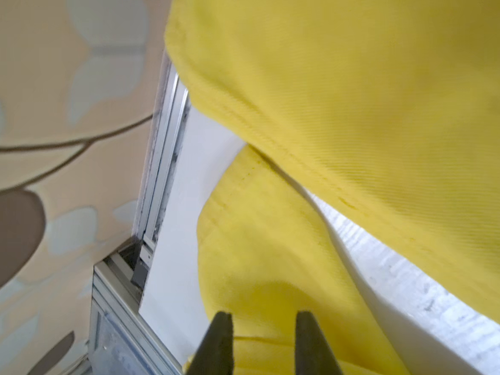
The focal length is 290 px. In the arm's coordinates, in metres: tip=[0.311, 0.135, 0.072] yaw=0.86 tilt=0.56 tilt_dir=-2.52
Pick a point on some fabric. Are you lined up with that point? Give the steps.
Fabric: at (440, 61)
Spot straight below the gripper: (328, 233)
Gap right in the picture ~ 0.036 m
Gap up in the picture ~ 0.079 m
Picture right, in the arm's axes = (cos(yaw), sin(yaw)) = (cos(0.86), sin(0.86)) = (0.652, 0.758)
Picture up, in the arm's axes = (-sin(yaw), cos(yaw)) = (-0.758, 0.652)
Move = gap right * picture right + gap up * picture up = 0.036 * (0.652, 0.758) + 0.079 * (-0.758, 0.652) = (-0.036, 0.079) m
Goal = tip + move = (0.311, 0.135) + (-0.036, 0.079) = (0.275, 0.214) m
Distance to move = sqrt((-0.036)**2 + 0.079**2) = 0.087 m
Lined up (within 0.02 m)? 0.087 >= 0.02, so no
